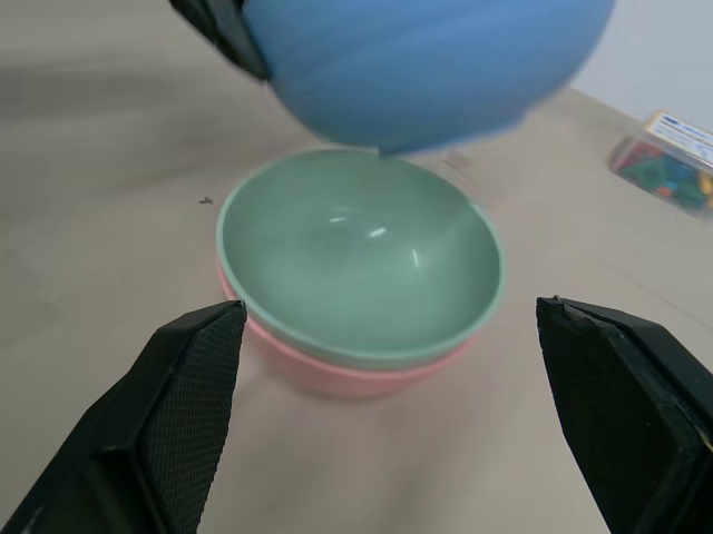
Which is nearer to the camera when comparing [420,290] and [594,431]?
[594,431]

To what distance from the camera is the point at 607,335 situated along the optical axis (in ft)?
0.239

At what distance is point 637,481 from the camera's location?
0.210ft

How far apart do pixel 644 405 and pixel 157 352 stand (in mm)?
75

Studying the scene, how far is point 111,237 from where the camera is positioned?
9.80 inches

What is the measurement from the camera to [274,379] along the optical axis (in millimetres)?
206

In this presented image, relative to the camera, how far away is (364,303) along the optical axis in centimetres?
24.9

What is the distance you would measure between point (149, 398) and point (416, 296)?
202 millimetres

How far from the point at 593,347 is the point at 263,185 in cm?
18.4

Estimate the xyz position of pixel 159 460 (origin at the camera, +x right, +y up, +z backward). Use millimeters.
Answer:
(-27, -27, -61)

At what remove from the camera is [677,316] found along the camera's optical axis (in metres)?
0.323

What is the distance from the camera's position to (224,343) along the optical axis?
8.8 cm

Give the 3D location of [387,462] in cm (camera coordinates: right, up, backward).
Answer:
(1.6, -8.7, -19.4)

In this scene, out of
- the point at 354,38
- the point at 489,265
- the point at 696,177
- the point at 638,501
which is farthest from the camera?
the point at 696,177

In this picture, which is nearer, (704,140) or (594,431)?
(594,431)

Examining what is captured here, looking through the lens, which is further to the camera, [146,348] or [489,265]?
[489,265]

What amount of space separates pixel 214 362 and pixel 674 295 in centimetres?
38.1

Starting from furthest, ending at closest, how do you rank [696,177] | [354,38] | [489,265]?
1. [696,177]
2. [489,265]
3. [354,38]

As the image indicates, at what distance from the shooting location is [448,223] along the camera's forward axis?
0.256 metres

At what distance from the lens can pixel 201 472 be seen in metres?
0.074

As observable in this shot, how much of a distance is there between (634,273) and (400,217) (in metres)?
0.217

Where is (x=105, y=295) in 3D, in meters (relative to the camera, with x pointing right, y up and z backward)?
(-0.126, -0.015, -0.223)

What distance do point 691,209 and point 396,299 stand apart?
384mm
